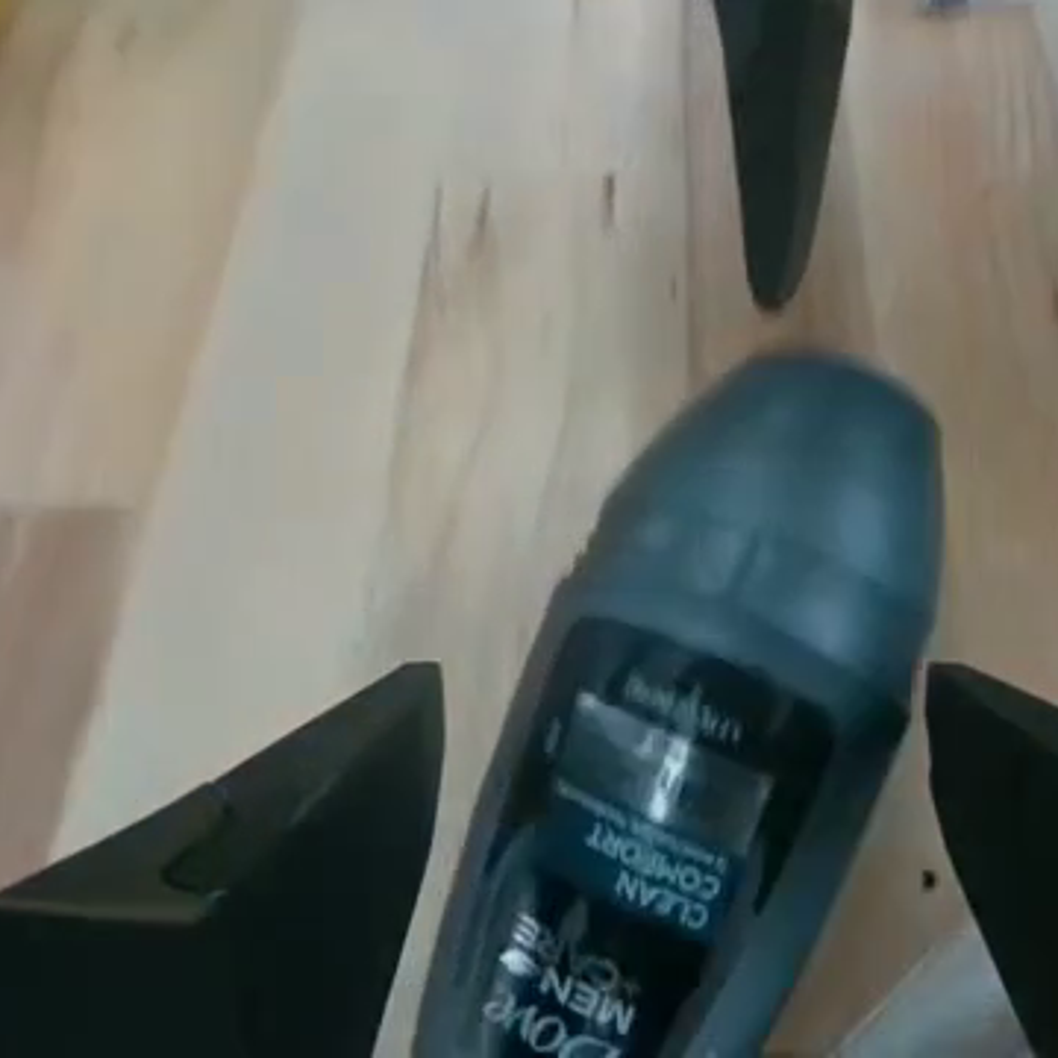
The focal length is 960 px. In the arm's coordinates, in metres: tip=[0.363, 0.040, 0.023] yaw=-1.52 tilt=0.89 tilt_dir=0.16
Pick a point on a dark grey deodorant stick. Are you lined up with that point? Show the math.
Dark grey deodorant stick: pixel (692, 733)
Spot straight below the gripper: (699, 703)
Gap right in the picture ~ -0.001 m
Gap up in the picture ~ -0.006 m
Picture right, in the arm's axes = (cos(yaw), sin(yaw)) = (cos(-1.52), sin(-1.52)) = (0.051, -0.999)
Picture up, in the arm's axes = (-sin(yaw), cos(yaw)) = (0.999, 0.051)
Move = gap right * picture right + gap up * picture up = -0.001 * (0.051, -0.999) + (-0.006) * (0.999, 0.051) = (-0.006, 0.001) m
New position = tip + move = (0.363, 0.040) + (-0.006, 0.001) = (0.357, 0.041) m
Distance to move = sqrt((-0.006)**2 + 0.001**2) = 0.006 m
Lined up (within 0.02 m)? 0.006 < 0.02, so yes
